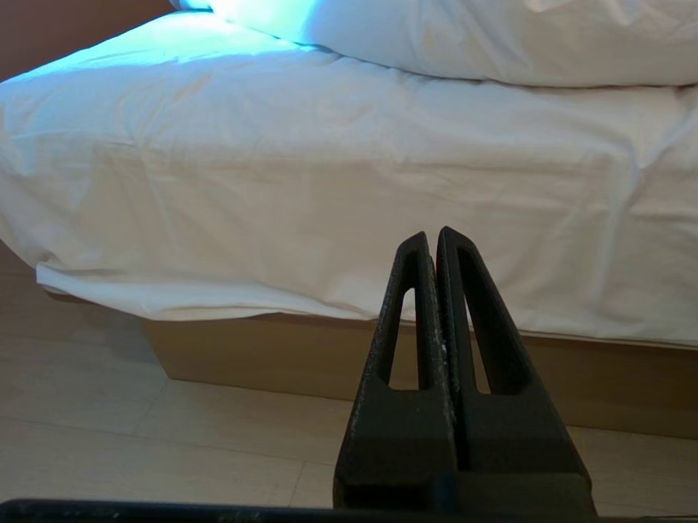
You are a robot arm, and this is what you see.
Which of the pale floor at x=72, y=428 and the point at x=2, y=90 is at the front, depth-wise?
The point at x=2, y=90 is in front.
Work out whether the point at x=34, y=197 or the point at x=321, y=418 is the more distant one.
The point at x=321, y=418.
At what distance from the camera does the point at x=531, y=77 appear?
504 mm from the camera.
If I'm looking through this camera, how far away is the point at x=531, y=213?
Approximately 511 mm.
